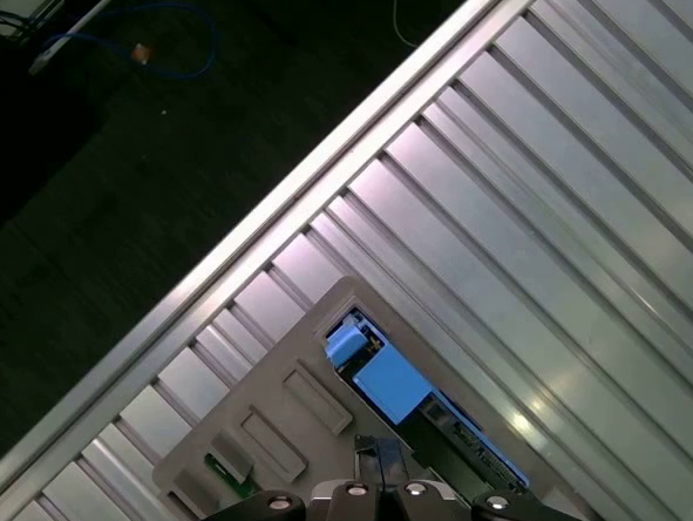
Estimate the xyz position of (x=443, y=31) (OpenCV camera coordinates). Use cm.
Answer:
(7.4, -17.5, 35.1)

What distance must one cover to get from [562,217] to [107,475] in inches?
15.29

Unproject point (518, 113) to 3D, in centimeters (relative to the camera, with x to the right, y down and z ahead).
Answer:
(13.1, -11.2, 35.1)

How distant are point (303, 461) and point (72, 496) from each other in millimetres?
173

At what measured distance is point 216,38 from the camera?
3.769 ft

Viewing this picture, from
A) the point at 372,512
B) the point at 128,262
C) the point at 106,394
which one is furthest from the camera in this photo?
the point at 128,262

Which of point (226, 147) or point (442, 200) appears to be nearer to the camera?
point (442, 200)

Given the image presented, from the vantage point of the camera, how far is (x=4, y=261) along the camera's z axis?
1122 mm

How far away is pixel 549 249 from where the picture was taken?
348 millimetres

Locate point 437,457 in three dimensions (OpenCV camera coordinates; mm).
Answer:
(37, 80, 189)

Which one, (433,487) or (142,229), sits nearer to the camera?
(433,487)

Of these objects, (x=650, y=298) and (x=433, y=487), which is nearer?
(x=433, y=487)

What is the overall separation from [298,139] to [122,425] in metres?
0.90

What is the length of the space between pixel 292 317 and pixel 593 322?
22.6 cm

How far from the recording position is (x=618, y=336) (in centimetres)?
34.6

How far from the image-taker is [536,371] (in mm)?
344

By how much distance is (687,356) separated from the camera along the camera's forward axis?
0.35 meters

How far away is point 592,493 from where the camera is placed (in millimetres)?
342

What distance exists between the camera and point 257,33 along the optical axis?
1150 millimetres

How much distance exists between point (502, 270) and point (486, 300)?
1.03 inches

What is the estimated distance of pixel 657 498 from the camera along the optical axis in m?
0.34

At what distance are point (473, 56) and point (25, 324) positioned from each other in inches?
47.79

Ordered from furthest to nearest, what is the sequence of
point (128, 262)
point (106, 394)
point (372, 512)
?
point (128, 262), point (106, 394), point (372, 512)
